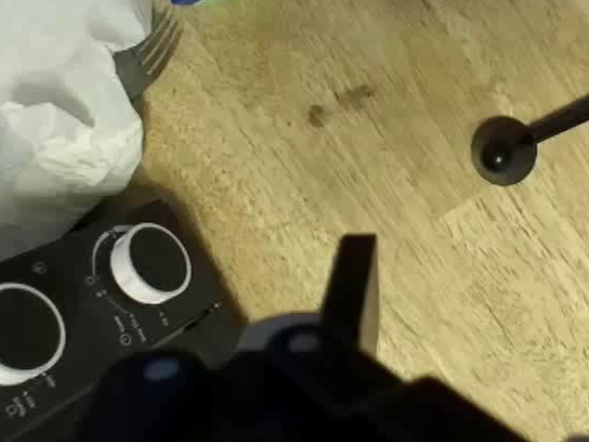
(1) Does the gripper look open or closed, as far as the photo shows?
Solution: It's hard to tell, because the gripper is dark and blurry and only partly in view.
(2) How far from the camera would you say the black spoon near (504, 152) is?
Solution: 15.9in
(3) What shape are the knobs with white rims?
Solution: The knobs are round.
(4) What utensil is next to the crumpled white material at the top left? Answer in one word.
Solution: Fork
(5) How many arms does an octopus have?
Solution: An octopus has eight arms.
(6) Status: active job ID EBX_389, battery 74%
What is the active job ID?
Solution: EBX_389
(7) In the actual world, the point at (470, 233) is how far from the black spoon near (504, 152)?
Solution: 2.0in
